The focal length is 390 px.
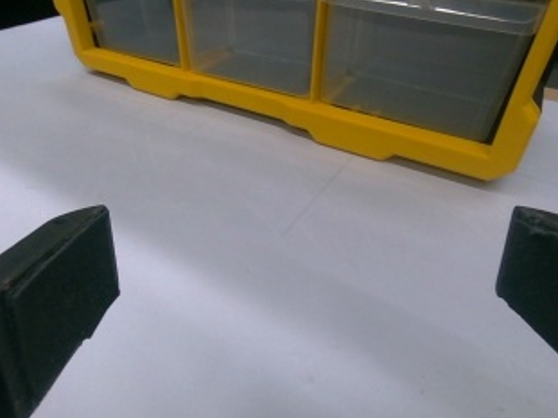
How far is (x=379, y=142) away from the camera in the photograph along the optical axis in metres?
0.260

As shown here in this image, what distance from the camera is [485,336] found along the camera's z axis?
16.5 centimetres

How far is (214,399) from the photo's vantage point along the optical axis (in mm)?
142

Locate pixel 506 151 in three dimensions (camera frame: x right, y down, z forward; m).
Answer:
(0.129, -0.033, 0.222)

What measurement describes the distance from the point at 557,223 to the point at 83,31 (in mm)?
408

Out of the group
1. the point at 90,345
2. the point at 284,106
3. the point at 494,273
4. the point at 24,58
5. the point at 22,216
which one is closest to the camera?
the point at 90,345

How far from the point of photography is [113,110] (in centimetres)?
32.5

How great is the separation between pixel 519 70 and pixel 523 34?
21 mm

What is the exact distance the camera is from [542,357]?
0.517 ft

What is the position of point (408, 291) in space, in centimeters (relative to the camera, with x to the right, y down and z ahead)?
(6.0, 3.9, 18.3)

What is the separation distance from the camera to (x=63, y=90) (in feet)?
1.164

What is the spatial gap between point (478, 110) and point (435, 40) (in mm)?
48

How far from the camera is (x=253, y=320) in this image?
16.9 centimetres

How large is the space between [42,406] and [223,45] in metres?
0.256

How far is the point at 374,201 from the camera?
23.5 cm

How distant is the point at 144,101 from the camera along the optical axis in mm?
341

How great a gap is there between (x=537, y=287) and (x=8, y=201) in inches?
10.22

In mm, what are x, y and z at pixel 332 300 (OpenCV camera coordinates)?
(24, 42, 178)

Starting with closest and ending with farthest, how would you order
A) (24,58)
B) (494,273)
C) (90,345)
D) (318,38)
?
(90,345)
(494,273)
(318,38)
(24,58)

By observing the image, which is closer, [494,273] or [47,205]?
[494,273]

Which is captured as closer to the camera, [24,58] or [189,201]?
[189,201]

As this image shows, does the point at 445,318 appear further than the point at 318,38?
No

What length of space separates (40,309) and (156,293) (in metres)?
0.118
